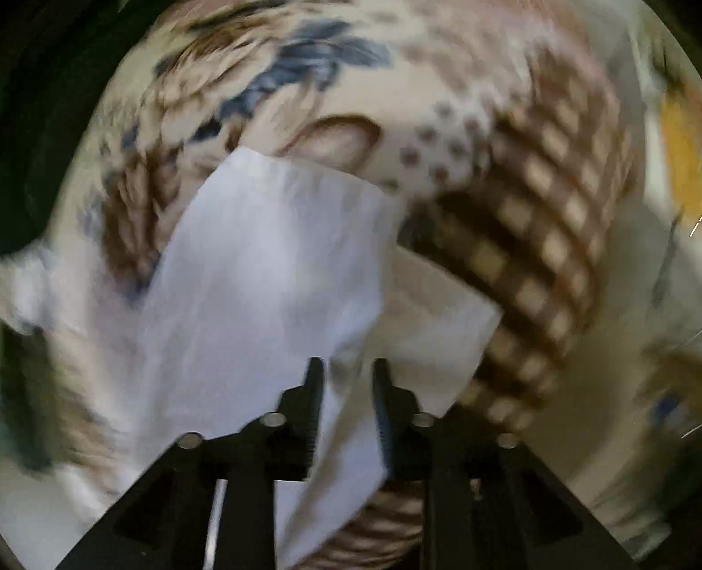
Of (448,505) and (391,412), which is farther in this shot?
(391,412)

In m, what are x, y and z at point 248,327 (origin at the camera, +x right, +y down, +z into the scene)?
(-0.061, 0.025, 0.155)

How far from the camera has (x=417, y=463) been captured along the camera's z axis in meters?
0.06

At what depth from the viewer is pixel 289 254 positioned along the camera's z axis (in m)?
0.14

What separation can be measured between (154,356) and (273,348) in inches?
4.67

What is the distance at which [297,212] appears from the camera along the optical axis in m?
0.14

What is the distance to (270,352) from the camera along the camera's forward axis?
150 millimetres

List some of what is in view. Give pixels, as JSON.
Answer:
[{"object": "blanket", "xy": [529, 214]}]

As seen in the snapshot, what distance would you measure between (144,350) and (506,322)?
27.4 centimetres

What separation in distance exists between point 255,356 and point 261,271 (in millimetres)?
51

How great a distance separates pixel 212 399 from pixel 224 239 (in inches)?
4.30

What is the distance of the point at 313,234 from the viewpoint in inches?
5.40

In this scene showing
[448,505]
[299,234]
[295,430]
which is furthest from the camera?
[299,234]

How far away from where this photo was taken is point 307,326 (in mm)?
140

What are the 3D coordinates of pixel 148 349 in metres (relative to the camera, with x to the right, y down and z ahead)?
(-0.164, 0.051, 0.177)

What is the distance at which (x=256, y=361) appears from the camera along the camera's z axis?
15.4 centimetres

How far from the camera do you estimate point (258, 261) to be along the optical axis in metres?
0.15

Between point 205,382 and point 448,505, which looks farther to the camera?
point 205,382
